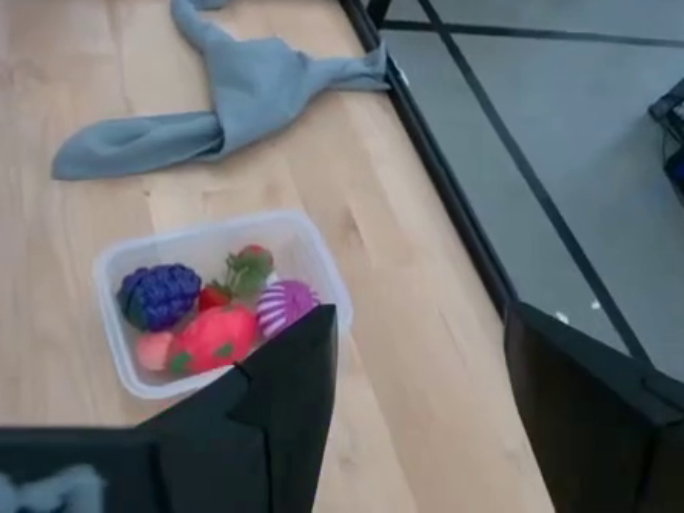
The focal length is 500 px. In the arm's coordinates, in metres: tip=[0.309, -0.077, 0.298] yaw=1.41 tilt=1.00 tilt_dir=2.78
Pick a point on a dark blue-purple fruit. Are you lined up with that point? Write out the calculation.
Dark blue-purple fruit: at (160, 293)
Spot straight below the gripper: (255, 501)
Error right in the picture: about -0.091 m
Error up in the picture: about 0.126 m
Picture right, in the arm's axes = (cos(yaw), sin(yaw)) = (cos(1.41), sin(1.41)) = (0.160, 0.987)
Picture up, in the arm's axes = (-sin(yaw), cos(yaw)) = (-0.987, 0.160)
Move = error right * picture right + error up * picture up = -0.091 * (0.160, 0.987) + 0.126 * (-0.987, 0.160) = (-0.139, -0.070) m
New position = tip + move = (0.309, -0.077) + (-0.139, -0.070) = (0.170, -0.147) m
Length of the move = sqrt((-0.139)^2 + (-0.070)^2) = 0.156 m
Lined up (within 0.02 m)? 0.156 >= 0.02, so no
